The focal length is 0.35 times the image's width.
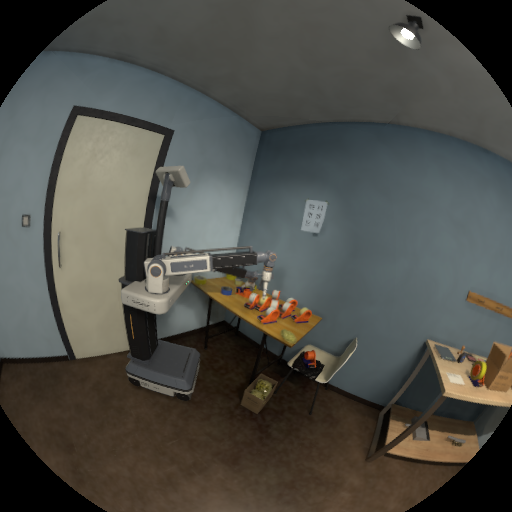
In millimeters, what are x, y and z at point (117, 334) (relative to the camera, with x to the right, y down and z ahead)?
(-1290, 731, 1196)

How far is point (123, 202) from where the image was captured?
1057 millimetres

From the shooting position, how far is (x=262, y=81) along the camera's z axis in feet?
3.15

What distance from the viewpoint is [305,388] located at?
1.37m

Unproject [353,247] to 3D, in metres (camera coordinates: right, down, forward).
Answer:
(0.796, -0.069, 1.309)

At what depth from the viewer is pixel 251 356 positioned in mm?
1777

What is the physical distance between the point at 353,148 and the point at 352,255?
97.0 centimetres

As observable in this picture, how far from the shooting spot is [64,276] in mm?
773

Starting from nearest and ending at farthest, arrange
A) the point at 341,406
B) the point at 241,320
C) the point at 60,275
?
the point at 60,275
the point at 341,406
the point at 241,320

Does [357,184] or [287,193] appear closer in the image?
[357,184]

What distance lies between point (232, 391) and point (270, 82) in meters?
2.63

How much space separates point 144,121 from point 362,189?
186.6 centimetres

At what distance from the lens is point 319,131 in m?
1.42

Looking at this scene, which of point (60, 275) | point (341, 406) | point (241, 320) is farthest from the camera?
point (241, 320)

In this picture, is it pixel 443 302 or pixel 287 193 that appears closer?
pixel 443 302

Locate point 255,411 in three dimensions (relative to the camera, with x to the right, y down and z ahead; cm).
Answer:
(-0.4, 123.1, 103.6)

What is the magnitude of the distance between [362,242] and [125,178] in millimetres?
1923

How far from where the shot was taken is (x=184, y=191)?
144.3cm

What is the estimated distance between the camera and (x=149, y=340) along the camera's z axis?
1.06 m

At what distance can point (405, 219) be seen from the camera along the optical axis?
101.7cm

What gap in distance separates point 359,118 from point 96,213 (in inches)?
91.90

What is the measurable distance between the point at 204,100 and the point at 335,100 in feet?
3.97
